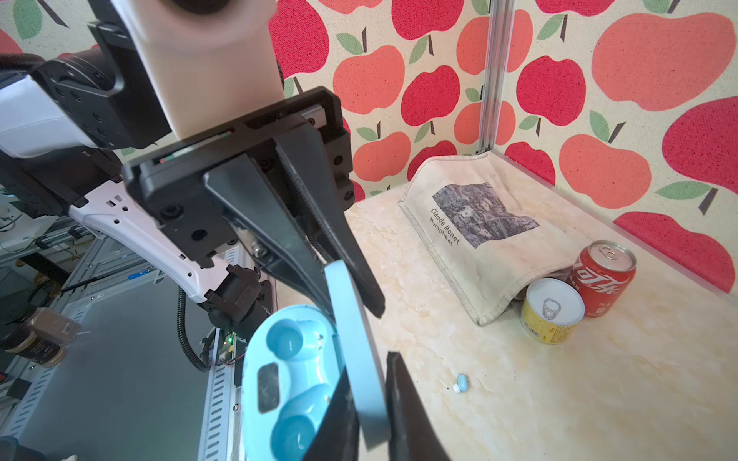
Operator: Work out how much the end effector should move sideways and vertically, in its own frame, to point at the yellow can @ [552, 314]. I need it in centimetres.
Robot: 26.5 cm right, 19.6 cm down
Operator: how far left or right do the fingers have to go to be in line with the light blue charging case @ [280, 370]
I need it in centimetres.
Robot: 3.3 cm left
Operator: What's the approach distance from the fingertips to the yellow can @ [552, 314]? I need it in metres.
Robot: About 0.224 m
